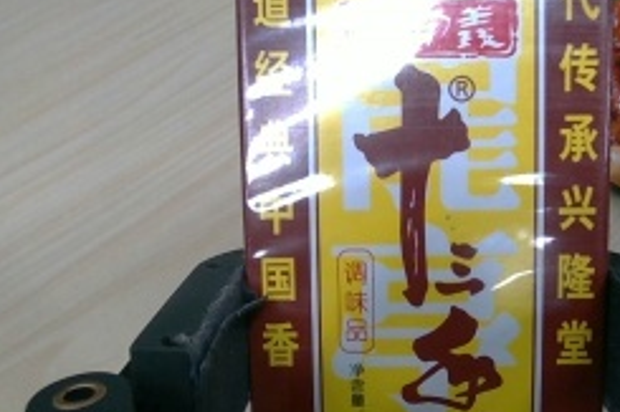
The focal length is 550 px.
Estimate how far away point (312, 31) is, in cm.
8.7
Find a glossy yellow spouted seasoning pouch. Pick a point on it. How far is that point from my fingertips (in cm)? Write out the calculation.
Where the fingertips would meet: pixel (418, 289), depth ≈ 11.4 cm
Glossy yellow spouted seasoning pouch: pixel (426, 56), depth ≈ 8.6 cm
Forward = object depth - fingertip depth = 8.6 - 11.4 = -2.8 cm
Right of the fingertips ≈ -0.1 cm
Down from the fingertips ≈ -3.8 cm
Distance = √(forward² + right² + down²) = √((-2.8)² + (-0.1)² + (-3.8)²) = 4.7 cm
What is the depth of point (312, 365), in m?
0.089
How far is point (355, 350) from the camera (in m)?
0.089
